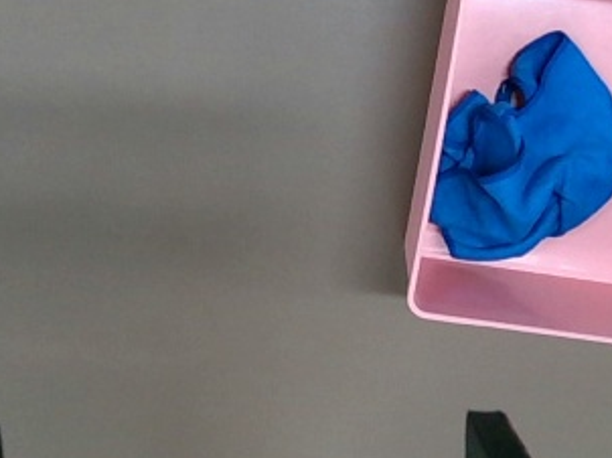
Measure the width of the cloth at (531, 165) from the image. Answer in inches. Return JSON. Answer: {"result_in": 6.3}
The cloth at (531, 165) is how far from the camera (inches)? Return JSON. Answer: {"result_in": 22.4}
